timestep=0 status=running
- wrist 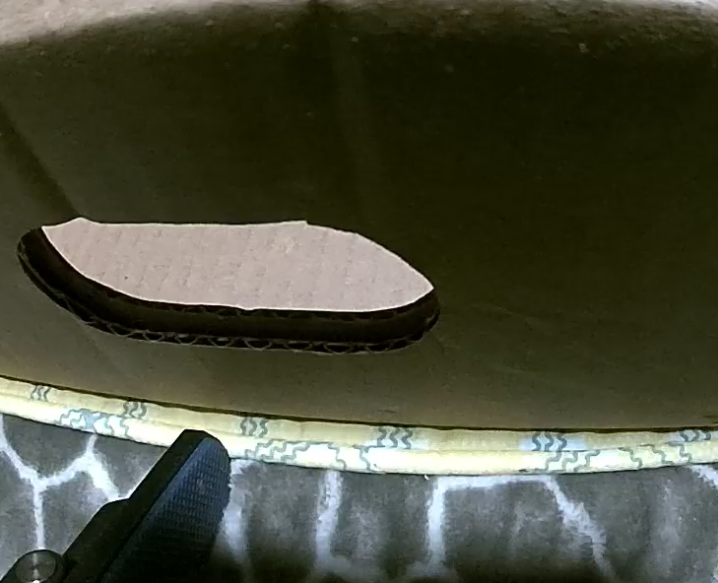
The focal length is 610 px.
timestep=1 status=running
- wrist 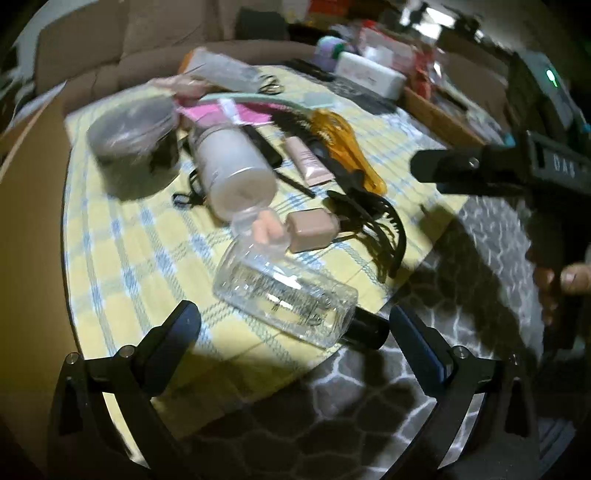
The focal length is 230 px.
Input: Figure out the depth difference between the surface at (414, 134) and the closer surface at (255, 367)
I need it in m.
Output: 0.266 m
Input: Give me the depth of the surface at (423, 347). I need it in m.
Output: 0.071 m
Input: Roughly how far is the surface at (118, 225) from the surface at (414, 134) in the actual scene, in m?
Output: 0.485 m
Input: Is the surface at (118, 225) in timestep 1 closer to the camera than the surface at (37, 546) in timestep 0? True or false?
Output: False
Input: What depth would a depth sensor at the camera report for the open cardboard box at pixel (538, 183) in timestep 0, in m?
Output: 0.051 m
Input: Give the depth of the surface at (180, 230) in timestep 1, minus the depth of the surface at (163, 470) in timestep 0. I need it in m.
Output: 0.050 m
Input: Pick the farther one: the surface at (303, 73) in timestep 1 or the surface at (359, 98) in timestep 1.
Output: The surface at (303, 73) in timestep 1
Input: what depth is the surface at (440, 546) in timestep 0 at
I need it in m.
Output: 0.103 m
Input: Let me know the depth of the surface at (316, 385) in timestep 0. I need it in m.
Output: 0.102 m
